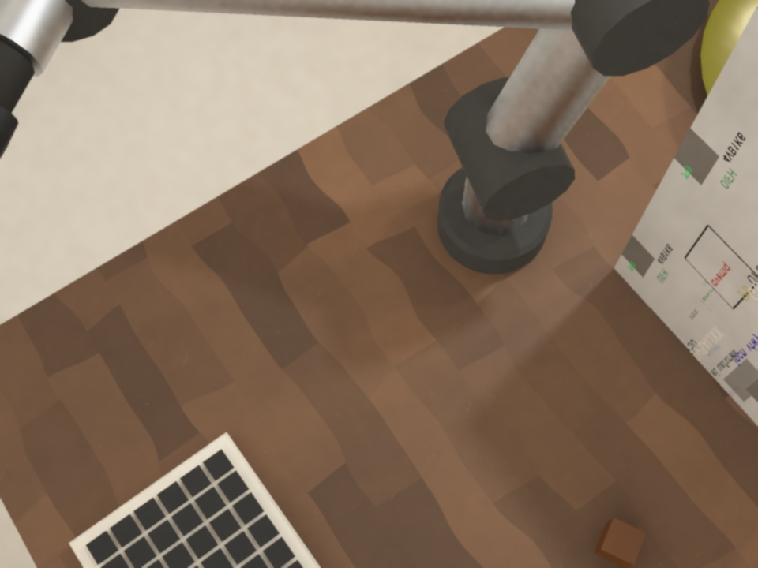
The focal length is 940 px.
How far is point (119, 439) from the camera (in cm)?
68.6
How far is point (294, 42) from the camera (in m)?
1.738
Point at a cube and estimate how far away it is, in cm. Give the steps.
Location: (620, 543)
Edges: (611, 561), (629, 524)
Size in the image = √((629 − 611)² + (561 − 524)²) = 41 px
Physical size ≈ 2.7 cm
Depth = focal length × physical size ÷ size in the image = 940 × 2.7 ÷ 41 = 61.9 cm
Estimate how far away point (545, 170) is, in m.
0.604
